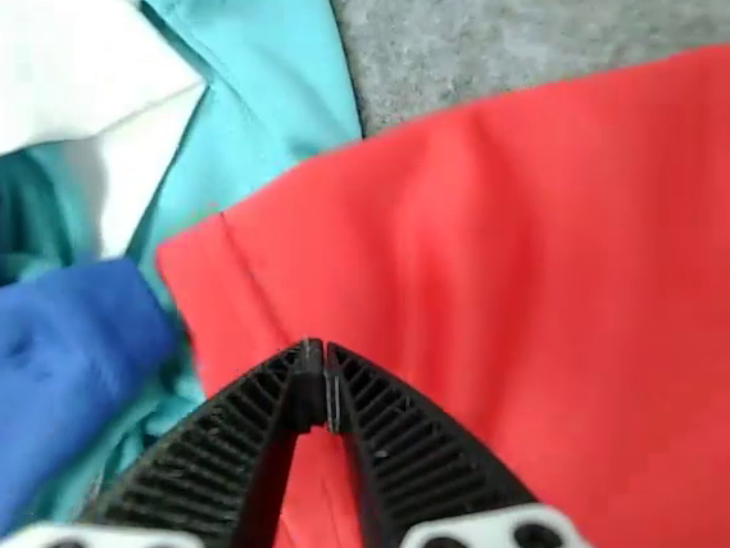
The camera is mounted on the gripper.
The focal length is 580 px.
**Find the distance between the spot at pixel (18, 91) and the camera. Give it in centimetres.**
It's roughly 13.5 centimetres from the lens.

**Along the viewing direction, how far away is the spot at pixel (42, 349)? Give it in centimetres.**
Estimated at 12.6 centimetres.

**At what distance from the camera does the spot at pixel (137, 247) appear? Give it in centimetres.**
About 15.8 centimetres.

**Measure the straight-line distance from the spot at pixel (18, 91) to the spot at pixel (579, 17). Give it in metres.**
Around 0.147 metres.

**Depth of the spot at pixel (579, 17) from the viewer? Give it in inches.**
Somewhere near 6.4 inches.

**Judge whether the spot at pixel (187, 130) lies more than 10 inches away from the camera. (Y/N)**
N.

